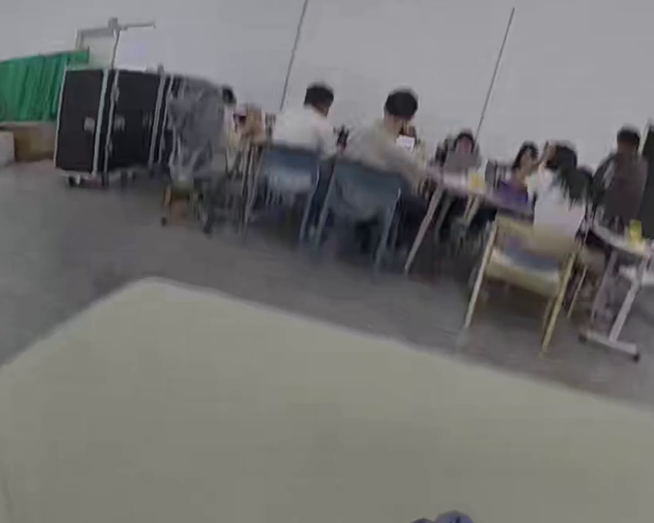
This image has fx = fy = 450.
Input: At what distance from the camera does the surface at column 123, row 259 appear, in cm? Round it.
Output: Depth: 286 centimeters.
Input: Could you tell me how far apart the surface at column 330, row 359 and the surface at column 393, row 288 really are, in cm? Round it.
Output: approx 211 centimeters
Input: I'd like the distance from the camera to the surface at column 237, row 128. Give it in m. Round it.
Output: Roughly 3.91 meters from the viewpoint.
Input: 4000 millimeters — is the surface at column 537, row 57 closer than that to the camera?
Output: no
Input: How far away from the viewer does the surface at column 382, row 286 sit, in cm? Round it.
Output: Looks like 310 centimeters.
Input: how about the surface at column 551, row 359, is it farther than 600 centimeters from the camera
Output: no
